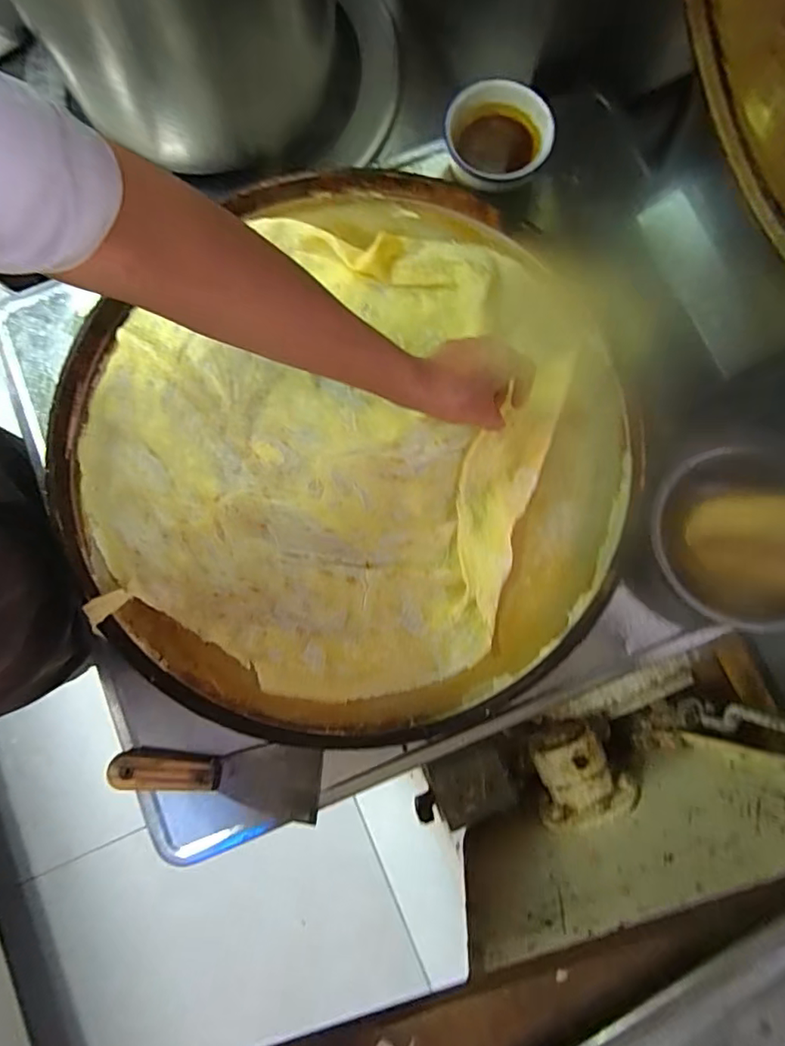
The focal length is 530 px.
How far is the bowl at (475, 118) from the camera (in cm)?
55.9
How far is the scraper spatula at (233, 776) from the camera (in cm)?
46.9
